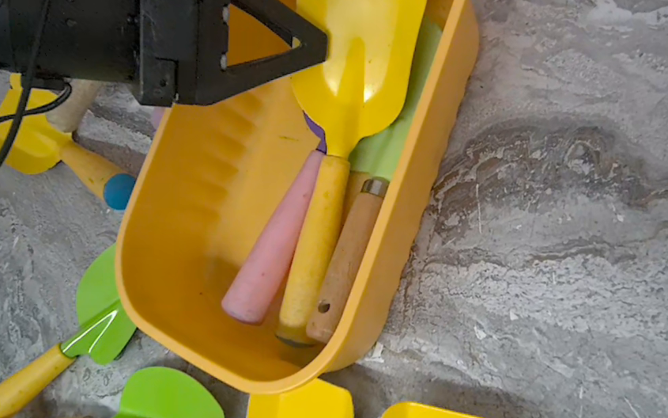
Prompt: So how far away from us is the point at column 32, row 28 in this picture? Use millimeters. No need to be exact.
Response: 238

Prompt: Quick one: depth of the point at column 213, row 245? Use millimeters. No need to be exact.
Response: 365

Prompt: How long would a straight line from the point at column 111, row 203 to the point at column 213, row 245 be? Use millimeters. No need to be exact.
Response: 87

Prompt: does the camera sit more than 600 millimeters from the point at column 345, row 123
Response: no

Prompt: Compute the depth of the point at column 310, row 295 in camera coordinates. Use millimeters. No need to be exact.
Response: 296

